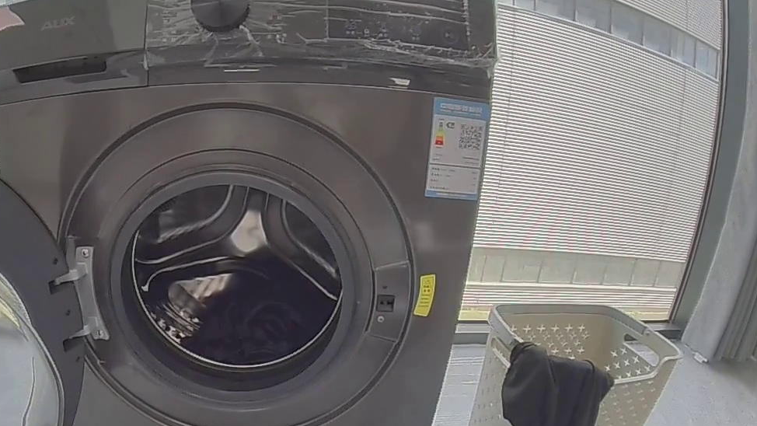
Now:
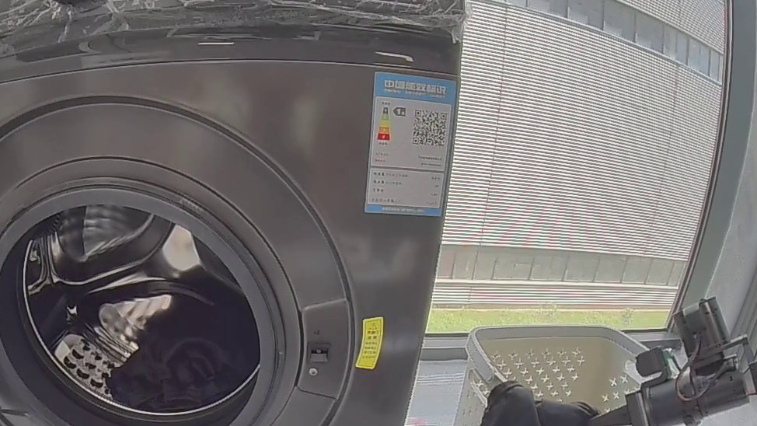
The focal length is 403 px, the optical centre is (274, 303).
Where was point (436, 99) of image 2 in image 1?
[475, 117]
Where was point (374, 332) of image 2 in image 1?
[428, 286]
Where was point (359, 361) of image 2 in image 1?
[416, 310]
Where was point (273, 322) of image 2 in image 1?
[353, 278]
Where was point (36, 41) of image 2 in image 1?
[184, 57]
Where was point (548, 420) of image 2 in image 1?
[557, 368]
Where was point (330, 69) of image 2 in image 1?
[403, 94]
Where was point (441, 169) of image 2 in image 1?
[477, 167]
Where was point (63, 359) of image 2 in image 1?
[158, 319]
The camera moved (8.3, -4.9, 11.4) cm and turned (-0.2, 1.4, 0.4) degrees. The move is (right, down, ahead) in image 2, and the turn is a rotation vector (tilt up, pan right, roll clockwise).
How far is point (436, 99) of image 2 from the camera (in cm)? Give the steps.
Match in image 1: (475, 117)
Lens distortion: too large to triangulate
Depth ≈ 27.7 cm
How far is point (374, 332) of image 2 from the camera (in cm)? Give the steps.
Match in image 1: (428, 286)
Lens distortion: small
Corrected for the turn = (428, 286) rotated by (0.2, -1.4, -0.4) degrees = (417, 284)
Disparity in y = 284 − 332 = -48 px
Pixels from centre = 284 − 303 = -19 px
Depth = (focal length × move down − pixels from centre × move ahead) ÷ disparity = (403 × (-4.9) − (-19) × 11.4) ÷ (-48) = (-1974.7 − (-216.6)) ÷ (-48) = -1758.1 ÷ (-48) = 36.6 cm
